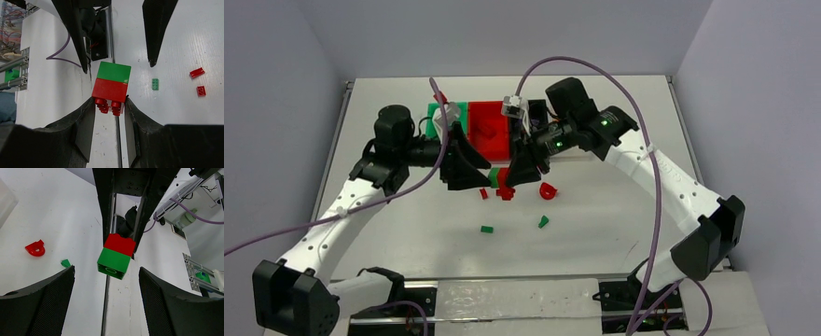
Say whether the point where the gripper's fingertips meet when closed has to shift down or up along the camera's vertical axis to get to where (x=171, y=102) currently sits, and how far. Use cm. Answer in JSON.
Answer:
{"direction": "down", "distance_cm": 3.5}

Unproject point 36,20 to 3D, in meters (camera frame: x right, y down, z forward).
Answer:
(-0.442, -0.357, 0.767)

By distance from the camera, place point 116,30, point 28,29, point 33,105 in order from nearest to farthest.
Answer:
point 116,30, point 33,105, point 28,29

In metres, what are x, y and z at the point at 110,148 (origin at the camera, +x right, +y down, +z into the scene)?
(-0.014, 0.205, 0.431)

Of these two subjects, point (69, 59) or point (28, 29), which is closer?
point (69, 59)

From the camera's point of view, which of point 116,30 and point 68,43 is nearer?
point 116,30

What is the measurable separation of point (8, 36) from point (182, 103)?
215.5 centimetres

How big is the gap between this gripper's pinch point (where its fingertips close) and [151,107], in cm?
27.7

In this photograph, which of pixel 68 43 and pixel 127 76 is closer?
pixel 127 76

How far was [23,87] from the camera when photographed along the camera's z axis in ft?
2.343

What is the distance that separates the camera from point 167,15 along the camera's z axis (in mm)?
120

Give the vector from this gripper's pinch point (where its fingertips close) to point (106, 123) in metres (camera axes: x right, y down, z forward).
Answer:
(-0.024, 0.114, 0.304)

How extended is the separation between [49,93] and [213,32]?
636 millimetres

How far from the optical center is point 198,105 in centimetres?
34.3

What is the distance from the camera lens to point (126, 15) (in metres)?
0.492

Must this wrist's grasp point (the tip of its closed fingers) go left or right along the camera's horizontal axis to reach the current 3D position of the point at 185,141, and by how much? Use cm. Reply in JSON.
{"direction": "right", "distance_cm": 2.2}

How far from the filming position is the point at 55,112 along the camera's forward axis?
58.1cm

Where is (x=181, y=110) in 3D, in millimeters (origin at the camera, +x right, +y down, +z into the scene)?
(175, 71, 360)

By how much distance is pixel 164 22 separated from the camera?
0.124 meters

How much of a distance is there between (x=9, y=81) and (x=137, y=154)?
2.970ft

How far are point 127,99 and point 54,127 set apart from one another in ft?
0.258

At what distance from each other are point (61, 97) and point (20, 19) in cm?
192.5

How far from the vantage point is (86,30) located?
43.8 cm

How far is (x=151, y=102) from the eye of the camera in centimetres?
40.0

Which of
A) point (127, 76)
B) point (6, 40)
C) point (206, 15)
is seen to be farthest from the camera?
point (6, 40)

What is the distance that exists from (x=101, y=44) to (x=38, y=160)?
49.3cm

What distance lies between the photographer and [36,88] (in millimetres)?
669
